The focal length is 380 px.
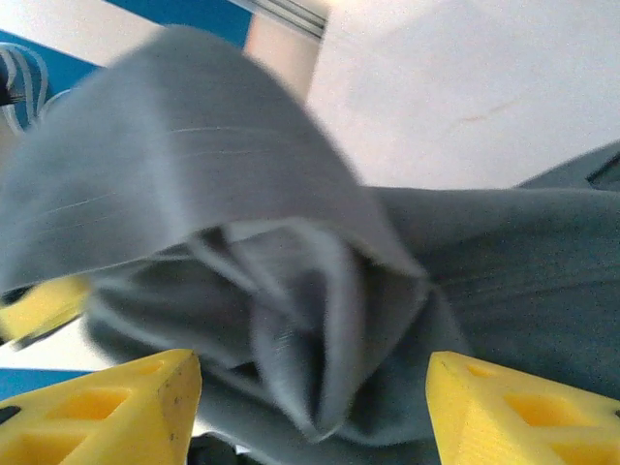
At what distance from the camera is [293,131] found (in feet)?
0.277

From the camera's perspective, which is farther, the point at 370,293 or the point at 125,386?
the point at 370,293

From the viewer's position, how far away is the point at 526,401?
7.1cm

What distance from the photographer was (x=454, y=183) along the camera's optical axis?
377 mm

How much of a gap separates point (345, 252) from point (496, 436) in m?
0.045

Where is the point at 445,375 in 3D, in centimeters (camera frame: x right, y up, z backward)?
(3.0, -3.1, -8.3)

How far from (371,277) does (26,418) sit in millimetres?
75

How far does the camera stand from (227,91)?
0.083 meters

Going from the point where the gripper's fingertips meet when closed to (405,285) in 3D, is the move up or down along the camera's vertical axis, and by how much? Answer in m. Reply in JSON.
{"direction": "up", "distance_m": 0.020}

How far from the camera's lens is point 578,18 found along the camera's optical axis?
30.2 cm

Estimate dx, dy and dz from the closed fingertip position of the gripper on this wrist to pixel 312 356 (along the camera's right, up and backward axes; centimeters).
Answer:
(0.0, -0.4, -2.1)

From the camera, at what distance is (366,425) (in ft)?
0.429

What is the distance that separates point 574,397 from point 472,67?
1.299 feet

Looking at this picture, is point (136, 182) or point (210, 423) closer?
point (136, 182)

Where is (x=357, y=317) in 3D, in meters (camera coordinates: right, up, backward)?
(0.012, -0.021, -0.094)

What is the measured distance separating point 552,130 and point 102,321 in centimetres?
33.5

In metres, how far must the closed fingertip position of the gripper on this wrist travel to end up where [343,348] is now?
0.009

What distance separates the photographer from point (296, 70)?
2.637 feet

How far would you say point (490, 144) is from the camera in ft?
1.144

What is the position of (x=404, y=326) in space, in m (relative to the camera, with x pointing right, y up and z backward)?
(0.027, -0.027, -0.108)

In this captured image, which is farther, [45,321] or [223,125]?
[45,321]

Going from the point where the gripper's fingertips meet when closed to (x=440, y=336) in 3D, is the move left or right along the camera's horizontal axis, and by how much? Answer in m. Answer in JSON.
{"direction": "right", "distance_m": 0.039}

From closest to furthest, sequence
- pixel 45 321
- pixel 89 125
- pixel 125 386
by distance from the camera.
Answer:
1. pixel 125 386
2. pixel 89 125
3. pixel 45 321

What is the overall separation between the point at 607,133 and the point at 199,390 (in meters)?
0.313

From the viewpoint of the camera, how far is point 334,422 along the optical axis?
0.349 feet

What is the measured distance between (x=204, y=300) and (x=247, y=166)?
7.2 cm

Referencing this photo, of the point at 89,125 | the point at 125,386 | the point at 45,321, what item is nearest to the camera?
the point at 125,386
